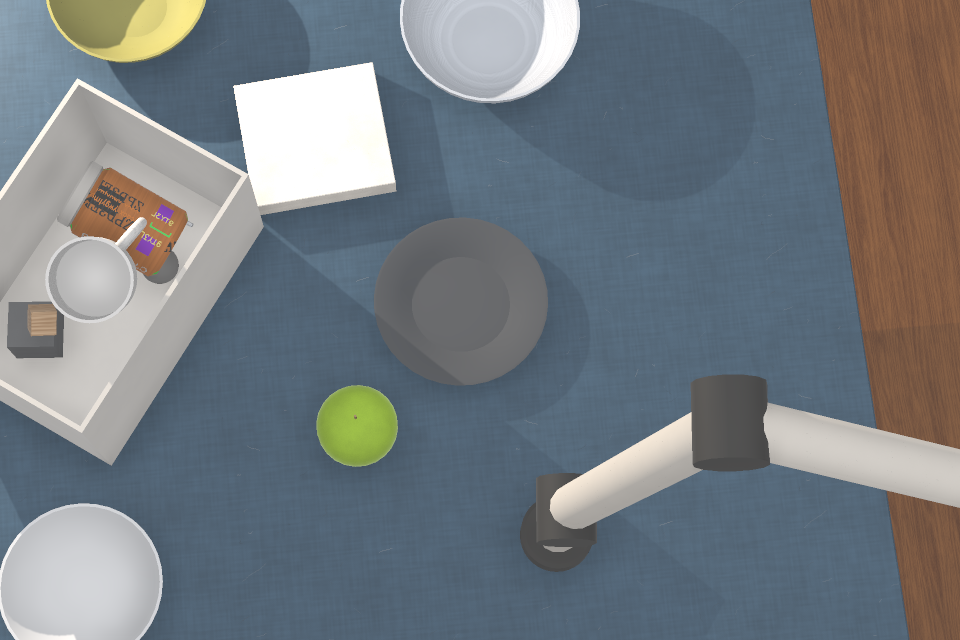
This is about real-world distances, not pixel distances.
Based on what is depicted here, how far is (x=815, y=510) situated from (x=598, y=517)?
0.363 meters

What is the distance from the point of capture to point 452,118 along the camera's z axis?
207.9 cm

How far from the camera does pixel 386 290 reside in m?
2.012

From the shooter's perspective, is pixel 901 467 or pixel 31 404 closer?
pixel 901 467

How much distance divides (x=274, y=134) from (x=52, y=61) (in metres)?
0.266

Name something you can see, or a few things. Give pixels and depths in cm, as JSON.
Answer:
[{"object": "bowl", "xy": [80, 577], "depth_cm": 193.9}, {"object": "cube", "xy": [30, 343], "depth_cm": 195.3}]

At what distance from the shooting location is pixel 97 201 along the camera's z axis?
1901 mm

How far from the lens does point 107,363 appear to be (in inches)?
78.66

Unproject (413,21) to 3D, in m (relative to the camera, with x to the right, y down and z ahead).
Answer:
(-0.072, -0.324, 2.069)

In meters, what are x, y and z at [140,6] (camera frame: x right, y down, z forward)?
(-0.374, -0.345, 2.101)

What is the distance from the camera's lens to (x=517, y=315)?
2016mm

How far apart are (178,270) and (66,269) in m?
0.152

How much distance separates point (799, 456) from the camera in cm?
140.4

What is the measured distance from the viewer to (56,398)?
1987mm

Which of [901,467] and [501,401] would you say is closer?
[901,467]

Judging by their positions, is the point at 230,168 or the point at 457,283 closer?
the point at 230,168

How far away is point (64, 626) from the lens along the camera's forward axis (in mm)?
1926

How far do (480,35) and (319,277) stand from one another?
32.6cm
